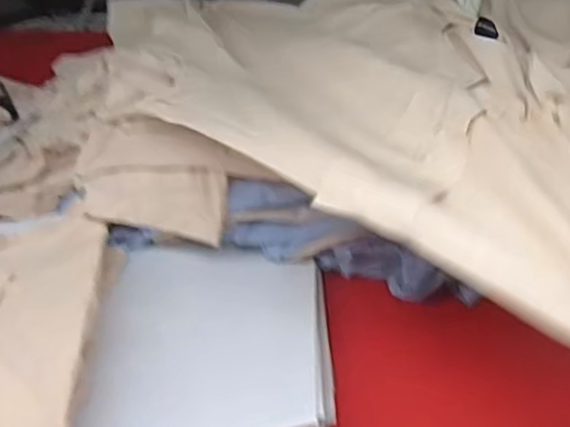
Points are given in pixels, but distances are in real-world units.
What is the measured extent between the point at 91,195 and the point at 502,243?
0.423 m

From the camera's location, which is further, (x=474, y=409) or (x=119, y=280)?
(x=119, y=280)

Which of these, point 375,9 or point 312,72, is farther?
point 375,9

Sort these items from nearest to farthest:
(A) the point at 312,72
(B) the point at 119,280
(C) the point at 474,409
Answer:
(C) the point at 474,409
(A) the point at 312,72
(B) the point at 119,280

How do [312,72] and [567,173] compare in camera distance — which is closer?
[567,173]

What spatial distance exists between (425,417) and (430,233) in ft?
0.705

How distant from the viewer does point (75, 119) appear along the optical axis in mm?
701

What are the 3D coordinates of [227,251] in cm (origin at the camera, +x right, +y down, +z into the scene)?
(-5.3, 3.8, 66.1)

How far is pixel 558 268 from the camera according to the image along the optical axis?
34.7 cm

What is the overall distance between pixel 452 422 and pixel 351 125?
27.0 cm

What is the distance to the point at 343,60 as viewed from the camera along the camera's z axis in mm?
596

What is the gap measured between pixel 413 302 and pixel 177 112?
0.295 meters

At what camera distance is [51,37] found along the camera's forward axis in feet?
3.344

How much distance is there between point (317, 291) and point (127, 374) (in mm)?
177

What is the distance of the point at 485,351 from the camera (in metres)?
0.548

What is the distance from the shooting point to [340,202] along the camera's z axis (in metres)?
0.441

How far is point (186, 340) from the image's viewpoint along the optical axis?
0.579 m

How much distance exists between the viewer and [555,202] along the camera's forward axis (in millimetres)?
400

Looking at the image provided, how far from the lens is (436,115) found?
1.620ft

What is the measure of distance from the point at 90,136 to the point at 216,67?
0.143m

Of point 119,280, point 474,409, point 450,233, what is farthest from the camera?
point 119,280

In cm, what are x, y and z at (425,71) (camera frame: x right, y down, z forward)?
(13.2, -13.4, 55.6)

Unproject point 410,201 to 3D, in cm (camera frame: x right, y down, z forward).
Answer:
(8.8, -0.8, 41.7)
